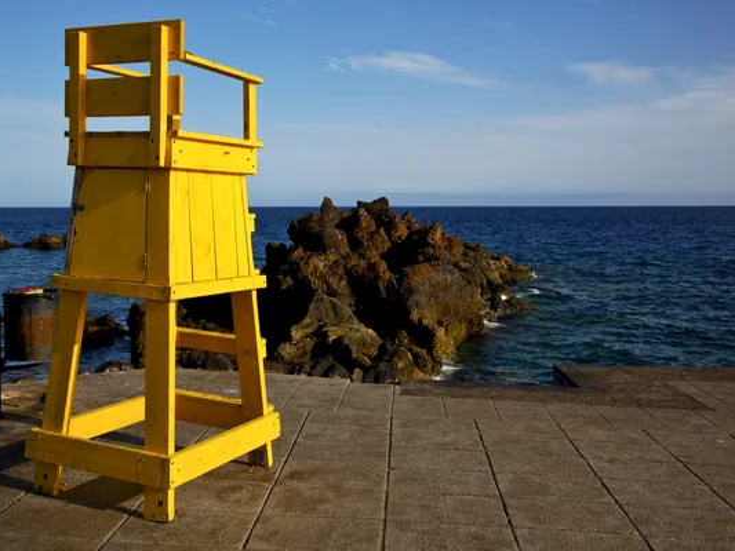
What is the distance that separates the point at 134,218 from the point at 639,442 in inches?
167

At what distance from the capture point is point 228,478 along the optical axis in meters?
5.00

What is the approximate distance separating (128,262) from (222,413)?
155cm

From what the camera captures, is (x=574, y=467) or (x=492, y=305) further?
(x=492, y=305)

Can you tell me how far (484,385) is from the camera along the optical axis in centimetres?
791

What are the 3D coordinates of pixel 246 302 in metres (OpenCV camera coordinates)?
(-0.82, 0.18, 5.06)

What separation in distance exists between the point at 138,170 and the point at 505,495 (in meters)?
3.02

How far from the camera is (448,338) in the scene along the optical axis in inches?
810

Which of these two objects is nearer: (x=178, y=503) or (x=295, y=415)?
(x=178, y=503)

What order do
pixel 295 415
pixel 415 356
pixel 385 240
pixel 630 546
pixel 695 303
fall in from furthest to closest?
pixel 695 303, pixel 385 240, pixel 415 356, pixel 295 415, pixel 630 546

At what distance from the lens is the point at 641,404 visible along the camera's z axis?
727cm

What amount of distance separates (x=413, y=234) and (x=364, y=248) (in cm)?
286

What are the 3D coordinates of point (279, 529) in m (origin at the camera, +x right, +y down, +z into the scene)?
(-0.49, 1.42, 4.19)

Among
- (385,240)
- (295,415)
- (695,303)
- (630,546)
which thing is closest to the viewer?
(630,546)

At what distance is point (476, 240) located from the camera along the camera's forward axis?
235ft

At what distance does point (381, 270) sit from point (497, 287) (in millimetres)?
10625

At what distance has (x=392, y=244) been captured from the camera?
26124 mm

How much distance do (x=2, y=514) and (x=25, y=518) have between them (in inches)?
6.3

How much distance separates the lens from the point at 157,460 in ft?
14.1

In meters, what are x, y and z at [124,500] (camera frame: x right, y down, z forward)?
(-1.48, 1.38, 4.58)

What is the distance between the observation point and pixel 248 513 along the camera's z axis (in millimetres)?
4413

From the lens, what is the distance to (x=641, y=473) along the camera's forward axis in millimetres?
5324

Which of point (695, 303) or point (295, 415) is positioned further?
point (695, 303)
